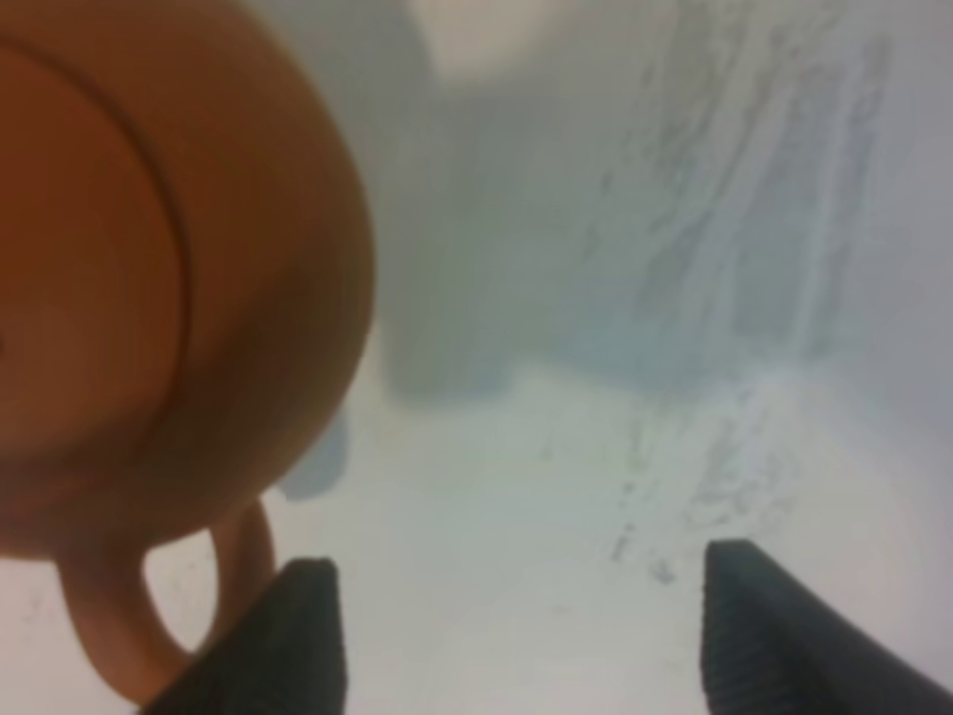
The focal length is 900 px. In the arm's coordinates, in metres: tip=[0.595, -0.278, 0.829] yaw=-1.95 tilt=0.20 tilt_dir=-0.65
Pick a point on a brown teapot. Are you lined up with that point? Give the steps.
Brown teapot: at (186, 259)
Where the gripper would land: (462, 436)
Offset right in the picture ≈ -0.039 m
Offset up in the picture ≈ 0.043 m
Picture right, in the arm's axes = (cos(yaw), sin(yaw)) = (cos(-1.95), sin(-1.95)) = (-0.370, -0.929)
Picture up, in the arm's axes = (-sin(yaw), cos(yaw)) = (0.929, -0.370)
Move = offset right * picture right + offset up * picture up = -0.039 * (-0.370, -0.929) + 0.043 * (0.929, -0.370) = (0.054, 0.020) m
New position = tip + move = (0.595, -0.278) + (0.054, 0.020) = (0.649, -0.258) m
Distance to move = sqrt(0.054^2 + 0.020^2) = 0.058 m
Lined up (within 0.02 m)? 0.058 >= 0.02, so no
